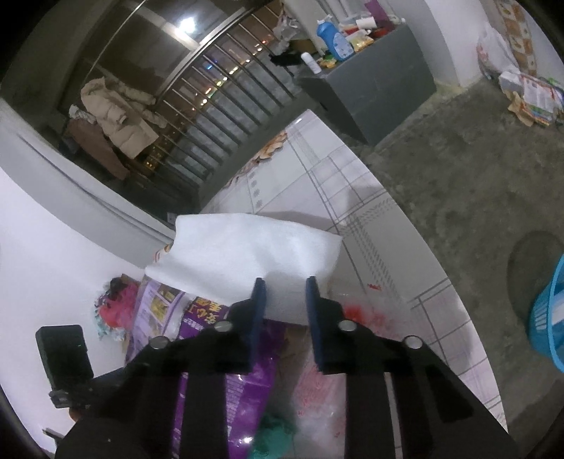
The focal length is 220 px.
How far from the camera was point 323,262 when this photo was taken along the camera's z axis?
5.73 inches

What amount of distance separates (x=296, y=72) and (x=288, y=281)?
2.405m

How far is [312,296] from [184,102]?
258.4 centimetres

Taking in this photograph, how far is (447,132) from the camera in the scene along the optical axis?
677 millimetres

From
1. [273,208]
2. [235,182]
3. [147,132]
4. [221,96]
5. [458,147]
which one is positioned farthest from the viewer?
[221,96]

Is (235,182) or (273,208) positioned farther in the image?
(235,182)

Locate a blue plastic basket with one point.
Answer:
[547,317]

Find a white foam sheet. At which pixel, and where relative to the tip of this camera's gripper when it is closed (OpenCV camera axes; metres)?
(254,247), offset (-0.025, -0.028, 0.023)

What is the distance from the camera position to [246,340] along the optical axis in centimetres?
7.5

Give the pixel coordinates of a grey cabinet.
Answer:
[381, 88]

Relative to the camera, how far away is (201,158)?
238.3cm

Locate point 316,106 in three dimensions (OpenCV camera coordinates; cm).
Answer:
(22.7, -106.0, 156.8)

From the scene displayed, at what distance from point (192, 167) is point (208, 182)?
0.298m

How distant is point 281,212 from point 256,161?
0.185 m

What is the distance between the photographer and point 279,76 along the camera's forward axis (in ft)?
6.095

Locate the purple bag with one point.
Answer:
[247, 388]

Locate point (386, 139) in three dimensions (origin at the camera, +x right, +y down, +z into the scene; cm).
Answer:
(47.0, -45.5, 89.2)

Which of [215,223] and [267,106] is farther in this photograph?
[267,106]

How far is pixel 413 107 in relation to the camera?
833 millimetres

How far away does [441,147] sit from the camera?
67.7cm

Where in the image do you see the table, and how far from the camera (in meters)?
[317, 170], 0.322 meters

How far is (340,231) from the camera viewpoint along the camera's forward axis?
24.9 centimetres
